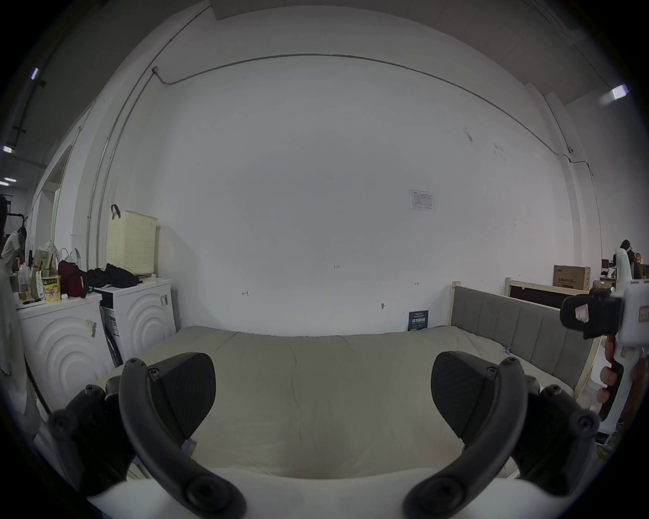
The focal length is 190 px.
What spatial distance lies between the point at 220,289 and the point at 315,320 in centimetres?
72.8

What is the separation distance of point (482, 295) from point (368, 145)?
134.9cm

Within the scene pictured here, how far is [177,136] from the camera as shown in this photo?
121.1cm

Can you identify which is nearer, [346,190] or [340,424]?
[340,424]

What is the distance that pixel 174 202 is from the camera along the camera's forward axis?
1.232m

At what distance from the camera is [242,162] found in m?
1.254

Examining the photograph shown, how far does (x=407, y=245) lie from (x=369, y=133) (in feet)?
3.065

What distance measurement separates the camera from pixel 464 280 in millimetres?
1338

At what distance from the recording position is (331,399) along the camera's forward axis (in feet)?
1.943

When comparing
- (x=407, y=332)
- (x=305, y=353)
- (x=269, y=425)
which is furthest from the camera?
(x=407, y=332)

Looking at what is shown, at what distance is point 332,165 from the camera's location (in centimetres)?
128.4

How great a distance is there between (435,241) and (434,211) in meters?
0.234

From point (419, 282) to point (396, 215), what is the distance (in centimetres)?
52.7

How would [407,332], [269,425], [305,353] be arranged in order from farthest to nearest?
[407,332] > [305,353] > [269,425]

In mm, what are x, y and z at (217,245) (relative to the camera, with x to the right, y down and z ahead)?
(-777, -107, 1258)

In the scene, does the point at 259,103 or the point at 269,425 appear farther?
the point at 259,103

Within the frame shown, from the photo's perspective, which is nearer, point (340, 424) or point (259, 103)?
point (340, 424)

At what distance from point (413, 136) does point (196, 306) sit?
88.80 inches

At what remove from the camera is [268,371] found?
2.504 feet

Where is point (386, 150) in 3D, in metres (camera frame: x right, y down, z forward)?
(0.480, -0.861, 1.303)

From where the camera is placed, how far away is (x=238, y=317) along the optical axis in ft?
4.158

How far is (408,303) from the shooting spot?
4.345 ft

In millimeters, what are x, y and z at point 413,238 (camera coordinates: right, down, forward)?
(655, -159, 1321)
